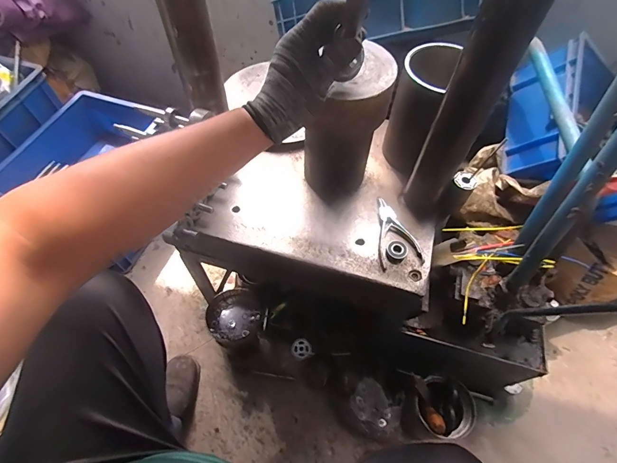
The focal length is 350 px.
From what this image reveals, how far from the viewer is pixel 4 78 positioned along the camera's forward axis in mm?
900

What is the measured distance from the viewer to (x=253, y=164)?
0.68 metres

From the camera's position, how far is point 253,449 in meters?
0.80

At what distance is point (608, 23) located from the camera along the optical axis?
0.82 meters

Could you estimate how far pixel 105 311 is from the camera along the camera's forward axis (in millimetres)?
470

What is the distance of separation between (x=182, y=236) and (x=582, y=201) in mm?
569

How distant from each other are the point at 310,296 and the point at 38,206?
2.465 feet

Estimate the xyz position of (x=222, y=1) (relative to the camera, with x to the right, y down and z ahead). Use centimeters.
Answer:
(-25.1, -67.4, 102.2)

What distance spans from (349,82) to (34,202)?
37.8 centimetres

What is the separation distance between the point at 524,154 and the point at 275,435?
2.742 ft

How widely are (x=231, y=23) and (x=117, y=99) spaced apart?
1.367 feet

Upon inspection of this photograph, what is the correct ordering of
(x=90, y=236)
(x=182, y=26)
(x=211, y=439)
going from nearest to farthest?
(x=90, y=236)
(x=182, y=26)
(x=211, y=439)

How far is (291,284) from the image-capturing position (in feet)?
3.24

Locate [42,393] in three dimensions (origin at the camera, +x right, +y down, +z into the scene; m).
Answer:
(-0.332, 0.203, 0.436)

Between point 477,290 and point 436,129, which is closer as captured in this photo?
point 436,129

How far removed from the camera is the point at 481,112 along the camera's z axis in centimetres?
44.0

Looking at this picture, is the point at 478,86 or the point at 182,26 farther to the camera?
the point at 182,26

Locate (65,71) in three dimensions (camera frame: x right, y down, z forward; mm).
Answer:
(-824, -542, 1182)

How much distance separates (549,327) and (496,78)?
0.86 m

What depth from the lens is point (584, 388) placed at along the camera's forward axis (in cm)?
91.4

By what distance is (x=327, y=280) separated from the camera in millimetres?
984

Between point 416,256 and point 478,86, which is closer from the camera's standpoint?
point 478,86

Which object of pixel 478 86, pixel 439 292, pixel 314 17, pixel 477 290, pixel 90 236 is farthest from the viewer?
pixel 439 292
